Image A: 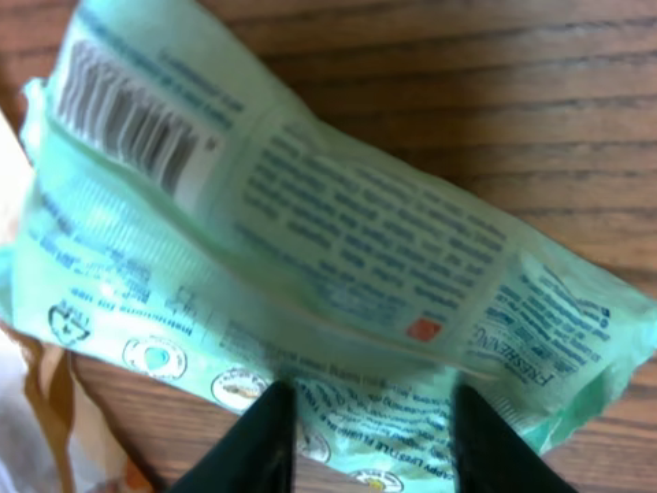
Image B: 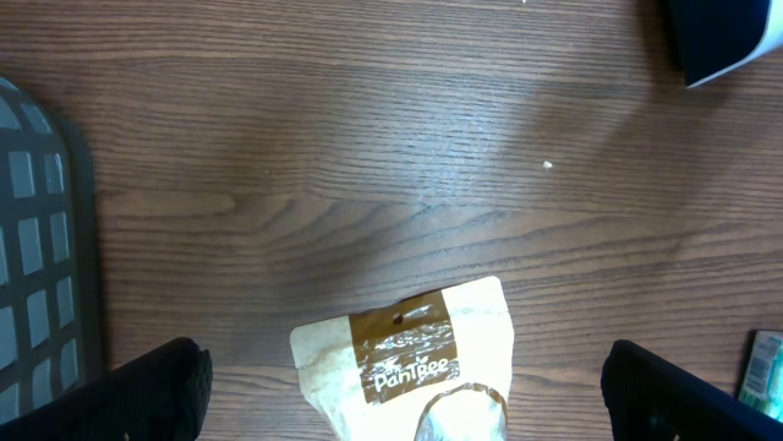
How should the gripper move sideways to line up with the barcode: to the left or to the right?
right
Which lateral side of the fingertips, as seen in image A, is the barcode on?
left
